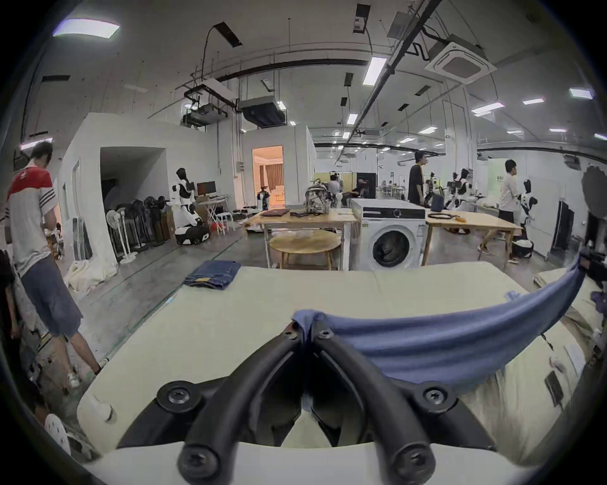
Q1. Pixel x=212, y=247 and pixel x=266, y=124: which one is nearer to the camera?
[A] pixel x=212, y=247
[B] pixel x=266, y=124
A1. [A]

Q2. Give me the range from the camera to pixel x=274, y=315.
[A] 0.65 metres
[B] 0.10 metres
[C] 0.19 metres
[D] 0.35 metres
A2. [A]

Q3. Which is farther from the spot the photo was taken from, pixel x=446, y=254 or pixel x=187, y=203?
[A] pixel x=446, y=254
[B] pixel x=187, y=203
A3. [B]

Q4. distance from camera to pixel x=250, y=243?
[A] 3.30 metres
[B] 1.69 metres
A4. [A]

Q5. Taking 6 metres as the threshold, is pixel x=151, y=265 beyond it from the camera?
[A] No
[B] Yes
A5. [A]

